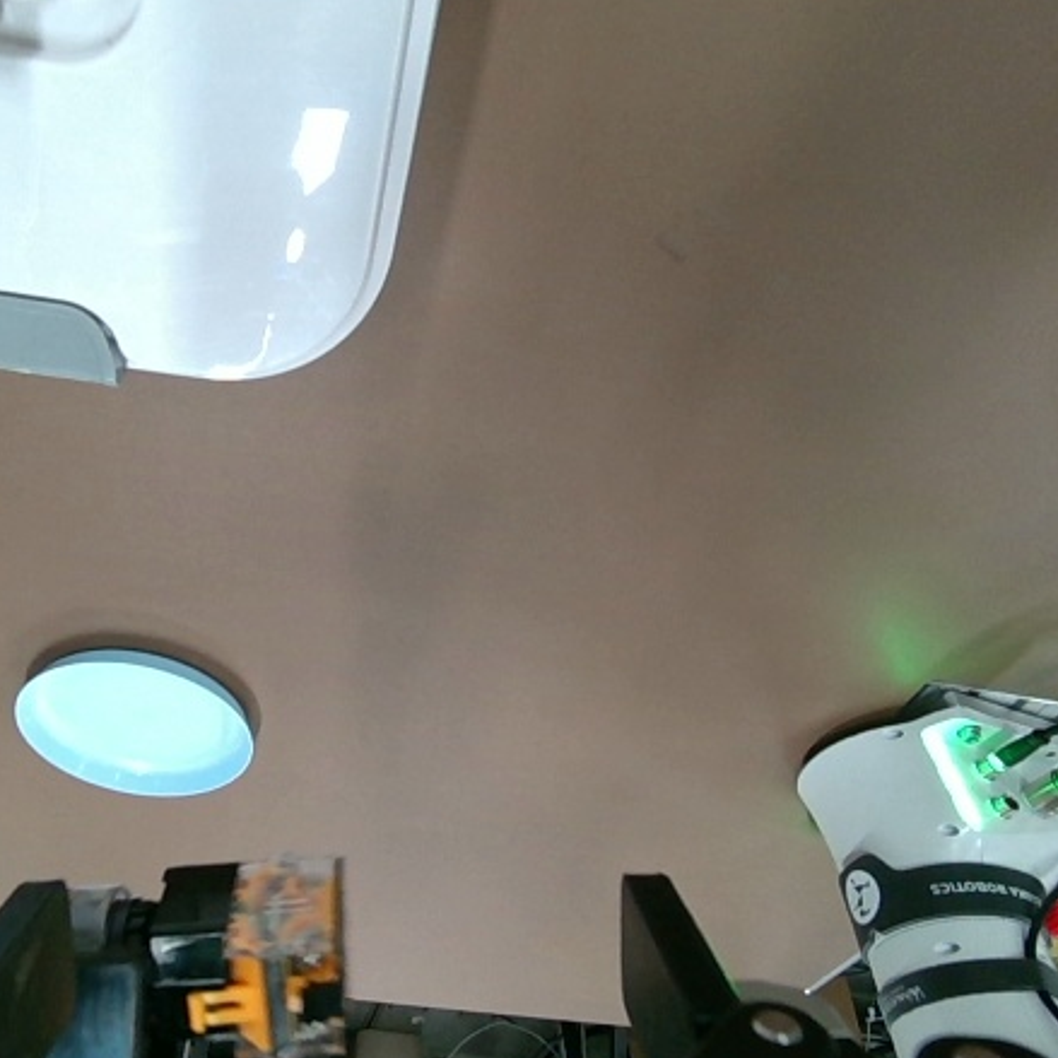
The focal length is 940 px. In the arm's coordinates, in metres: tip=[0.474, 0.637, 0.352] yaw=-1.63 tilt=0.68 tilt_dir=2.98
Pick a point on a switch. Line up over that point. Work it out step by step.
Switch: pixel (268, 941)
Spot straight below the gripper: (431, 125)
Error right in the picture ≈ -0.018 m
Error up in the picture ≈ -0.030 m
Picture right, in the arm's axes = (cos(yaw), sin(yaw)) = (cos(-1.63), sin(-1.63)) = (-0.059, -0.998)
Picture up, in the arm's axes = (-sin(yaw), cos(yaw)) = (0.998, -0.059)
Move = error right × picture right + error up × picture up = -0.018 × (-0.059, -0.998) + (-0.030) × (0.998, -0.059) = (-0.029, 0.020) m
New position = tip + move = (0.474, 0.637) + (-0.029, 0.020) = (0.445, 0.657) m
Length of the move = √((-0.029)² + 0.020²) = 0.035 m
Lined up before the move (within 0.02 m)? 0.035 ≥ 0.02, so no
